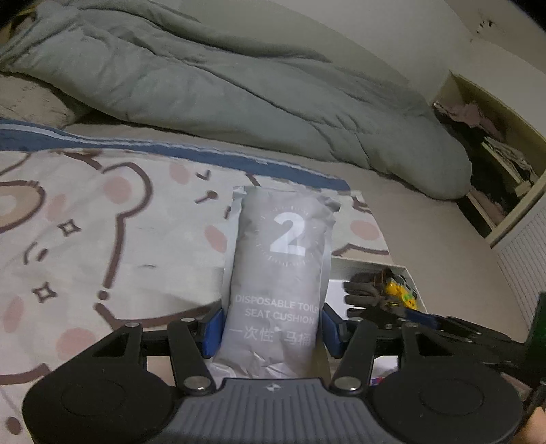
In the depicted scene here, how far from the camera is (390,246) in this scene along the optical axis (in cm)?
56.0

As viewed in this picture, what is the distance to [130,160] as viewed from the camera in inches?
13.76

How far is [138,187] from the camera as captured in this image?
1.114 feet

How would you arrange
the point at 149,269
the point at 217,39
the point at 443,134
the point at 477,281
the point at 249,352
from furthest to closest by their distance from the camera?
the point at 443,134 → the point at 477,281 → the point at 217,39 → the point at 149,269 → the point at 249,352

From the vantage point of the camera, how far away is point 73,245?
257 mm

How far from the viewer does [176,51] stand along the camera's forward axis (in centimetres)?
48.4

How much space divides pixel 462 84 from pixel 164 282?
175.4cm

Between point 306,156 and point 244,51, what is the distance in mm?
449

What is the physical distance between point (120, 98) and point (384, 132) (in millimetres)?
774

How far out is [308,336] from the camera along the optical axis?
0.409 ft

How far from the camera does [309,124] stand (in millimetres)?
626

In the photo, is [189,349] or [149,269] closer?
[189,349]

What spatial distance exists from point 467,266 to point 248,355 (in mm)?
895

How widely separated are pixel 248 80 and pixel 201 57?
15.0 centimetres

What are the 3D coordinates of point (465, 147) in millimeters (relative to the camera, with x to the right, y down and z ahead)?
(1035, -551, 997)

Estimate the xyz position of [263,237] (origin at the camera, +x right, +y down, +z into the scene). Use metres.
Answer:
(-0.005, -0.007, 0.140)

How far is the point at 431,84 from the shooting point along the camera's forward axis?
1031 mm

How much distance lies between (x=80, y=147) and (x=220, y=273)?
336 mm

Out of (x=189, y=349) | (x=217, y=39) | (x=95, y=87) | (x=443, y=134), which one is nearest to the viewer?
(x=189, y=349)

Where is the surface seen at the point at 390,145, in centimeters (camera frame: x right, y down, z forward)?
(39.3, -35.0, 73.8)

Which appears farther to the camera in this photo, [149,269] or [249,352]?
[149,269]

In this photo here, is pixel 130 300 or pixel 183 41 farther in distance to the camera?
pixel 183 41

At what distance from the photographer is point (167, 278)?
293 millimetres
